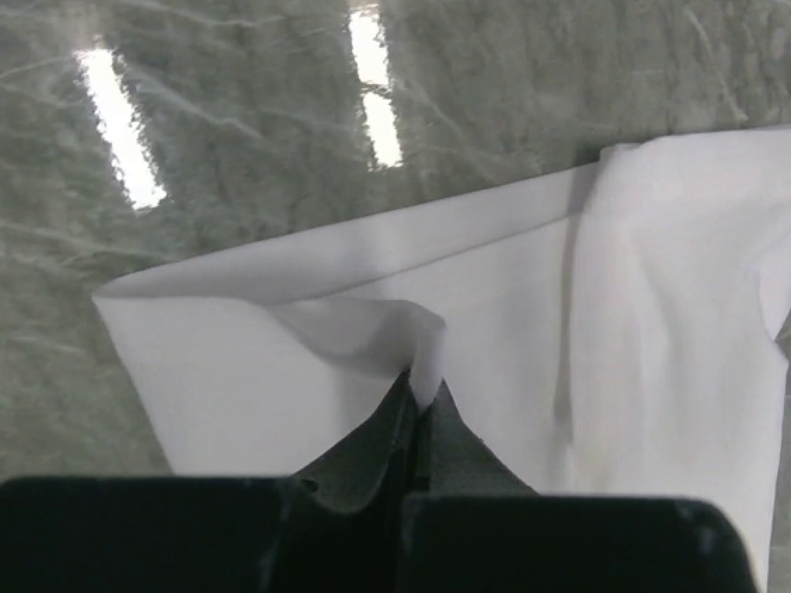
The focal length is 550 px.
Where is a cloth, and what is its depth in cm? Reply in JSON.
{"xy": [596, 307], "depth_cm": 20.5}
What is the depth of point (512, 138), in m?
0.180
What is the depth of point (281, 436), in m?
0.192
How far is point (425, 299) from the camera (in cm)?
19.1
